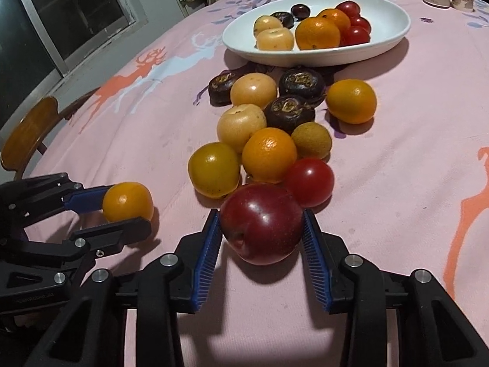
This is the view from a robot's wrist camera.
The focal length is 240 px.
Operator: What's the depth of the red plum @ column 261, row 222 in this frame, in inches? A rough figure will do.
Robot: 4 in.
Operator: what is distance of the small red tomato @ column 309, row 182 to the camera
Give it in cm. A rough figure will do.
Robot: 13 cm.
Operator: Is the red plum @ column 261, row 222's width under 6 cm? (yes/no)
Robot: Yes.
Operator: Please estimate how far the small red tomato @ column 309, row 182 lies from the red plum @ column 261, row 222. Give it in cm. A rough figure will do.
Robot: 4 cm.
